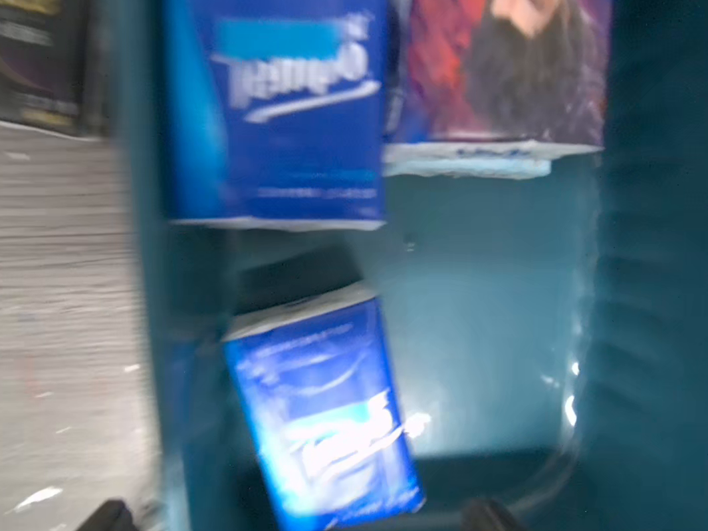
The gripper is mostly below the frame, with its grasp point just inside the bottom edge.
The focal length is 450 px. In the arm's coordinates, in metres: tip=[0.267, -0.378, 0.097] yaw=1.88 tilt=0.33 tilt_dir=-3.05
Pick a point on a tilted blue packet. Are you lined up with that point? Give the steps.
Tilted blue packet: at (324, 423)
Where the gripper would land: (278, 425)
Gap right in the image ~ 0.015 m
Gap up in the image ~ 0.001 m
Image right, in the arm's axes = (cos(yaw), sin(yaw)) = (cos(1.88), sin(1.88)) = (-0.304, 0.953)
Image up, in the arm's axes = (-sin(yaw), cos(yaw)) = (-0.953, -0.304)
Move = gap right * image right + gap up * image up = 0.015 * (-0.304, 0.953) + 0.001 * (-0.953, -0.304) = (-0.006, 0.014) m
Target = tip + move = (0.267, -0.378) + (-0.006, 0.014) = (0.261, -0.364) m
Length of the move = sqrt((-0.006)**2 + 0.014**2) = 0.015 m
Lined up (within 0.02 m)? 0.015 < 0.02, so yes
